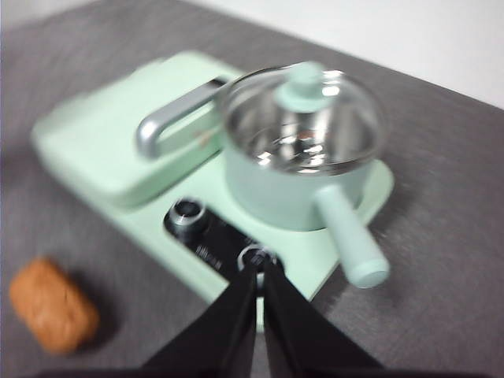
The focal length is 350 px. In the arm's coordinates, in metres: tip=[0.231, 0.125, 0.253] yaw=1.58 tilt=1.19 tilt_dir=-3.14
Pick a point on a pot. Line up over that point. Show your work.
Pot: at (303, 118)
Where the gripper would land: below the image
Gap right in the image ≈ 0.046 m
Gap up in the image ≈ 0.243 m
Image right, in the arm's axes = (cos(yaw), sin(yaw)) = (cos(1.58), sin(1.58)) = (-0.009, 1.000)
Image up, in the arm's axes = (-sin(yaw), cos(yaw)) = (-1.000, -0.009)
Move = gap right × image right + gap up × image up = 0.046 × (-0.009, 1.000) + 0.243 × (-1.000, -0.009) = (-0.243, 0.044) m
New position = tip + move = (0.231, 0.125) + (-0.243, 0.044) = (-0.012, 0.169) m
Distance to move = √((-0.243)² + 0.044²) = 0.247 m
Lined up to begin with (within 0.02 m)? 0.247 ≥ 0.02, so no
